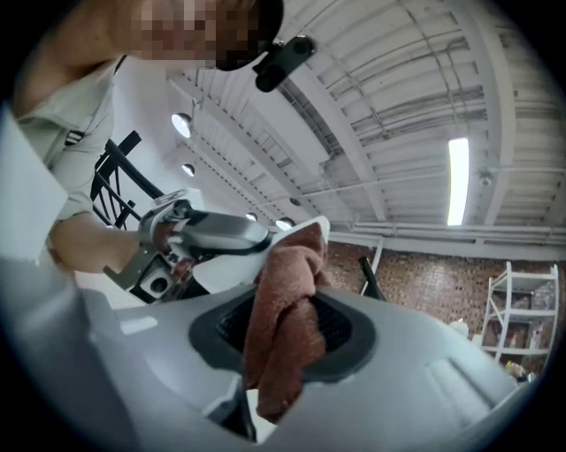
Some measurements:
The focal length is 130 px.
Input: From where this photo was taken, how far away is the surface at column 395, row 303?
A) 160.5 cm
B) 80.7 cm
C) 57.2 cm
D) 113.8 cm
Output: A
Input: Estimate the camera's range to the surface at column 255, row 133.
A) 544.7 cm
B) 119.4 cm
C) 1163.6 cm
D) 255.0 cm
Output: D
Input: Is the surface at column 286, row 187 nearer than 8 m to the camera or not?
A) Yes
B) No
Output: A
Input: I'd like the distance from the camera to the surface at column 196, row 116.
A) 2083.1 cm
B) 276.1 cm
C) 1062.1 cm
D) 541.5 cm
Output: B
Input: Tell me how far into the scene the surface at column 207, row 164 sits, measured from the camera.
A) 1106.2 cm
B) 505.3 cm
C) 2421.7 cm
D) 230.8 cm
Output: B
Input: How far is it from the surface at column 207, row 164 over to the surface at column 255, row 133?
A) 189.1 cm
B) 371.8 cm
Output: B
